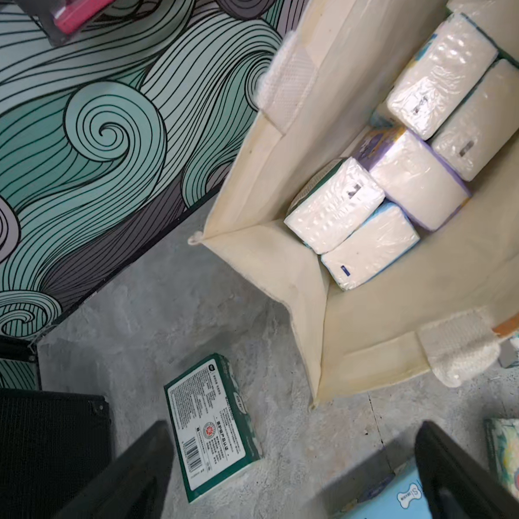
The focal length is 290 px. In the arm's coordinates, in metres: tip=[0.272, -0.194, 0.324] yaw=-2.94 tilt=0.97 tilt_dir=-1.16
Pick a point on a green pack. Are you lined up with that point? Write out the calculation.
Green pack: at (211, 426)
Where the gripper would land, going straight down: (366, 423)
Error right in the picture ≈ -0.188 m
Error up in the picture ≈ -0.002 m
Picture right, in the arm's axes = (cos(yaw), sin(yaw)) = (cos(-2.94), sin(-2.94)) = (-0.980, -0.200)
Picture up, in the arm's axes = (-sin(yaw), cos(yaw)) = (0.200, -0.980)
Move = error right * picture right + error up * picture up = -0.188 * (-0.980, -0.200) + (-0.002) * (0.200, -0.980) = (0.184, 0.040) m
Goal = tip + move = (0.272, -0.194) + (0.184, 0.040) = (0.456, -0.154) m
Distance to move = sqrt(0.184^2 + 0.040^2) = 0.188 m
Lined up (within 0.02 m)? 0.188 >= 0.02, so no
